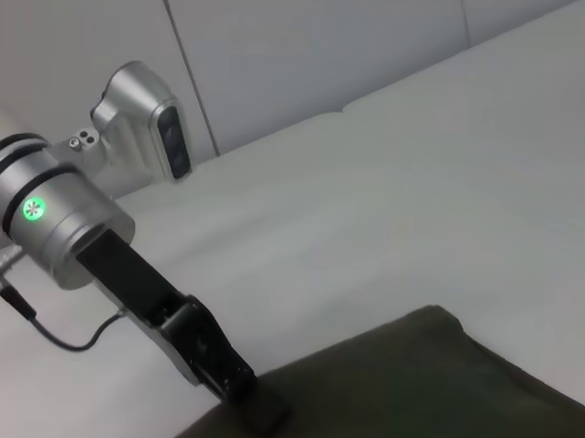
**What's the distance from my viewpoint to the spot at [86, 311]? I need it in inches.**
Looks like 25.4 inches.

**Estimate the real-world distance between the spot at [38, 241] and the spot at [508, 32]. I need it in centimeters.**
roughly 76.8 centimeters

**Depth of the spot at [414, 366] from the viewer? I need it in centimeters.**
It's roughly 44.3 centimeters from the lens.

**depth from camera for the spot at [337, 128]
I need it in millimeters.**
Around 867 millimeters.

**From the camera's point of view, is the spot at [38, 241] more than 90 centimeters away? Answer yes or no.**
no

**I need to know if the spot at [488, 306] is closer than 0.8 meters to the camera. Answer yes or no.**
yes

